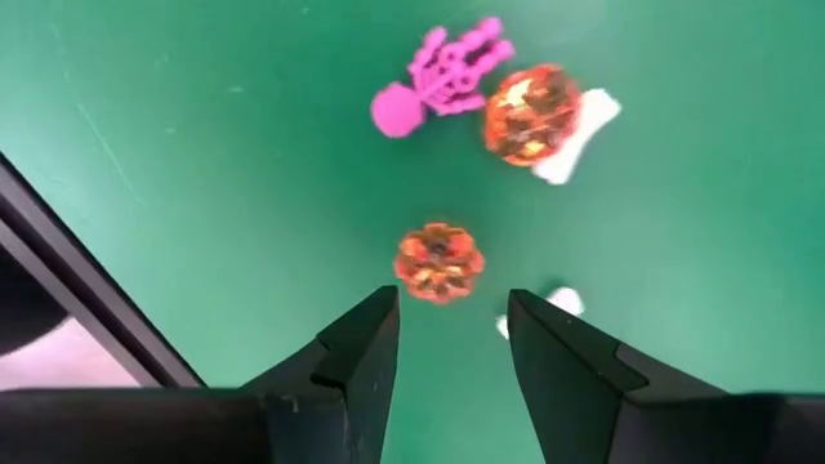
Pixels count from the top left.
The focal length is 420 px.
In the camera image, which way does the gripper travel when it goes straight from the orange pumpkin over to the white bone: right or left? right
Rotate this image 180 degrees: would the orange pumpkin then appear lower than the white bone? no
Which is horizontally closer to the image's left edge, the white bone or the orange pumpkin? the orange pumpkin
